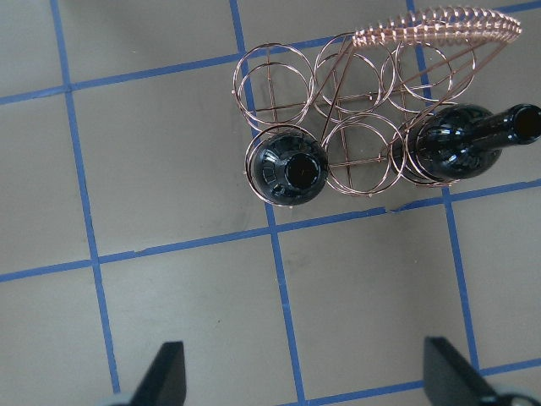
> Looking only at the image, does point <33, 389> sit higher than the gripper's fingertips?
No.
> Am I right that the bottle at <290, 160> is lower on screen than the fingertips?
No.
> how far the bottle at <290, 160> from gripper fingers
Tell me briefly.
Around 14.4 cm to the bottle at <290, 160>.
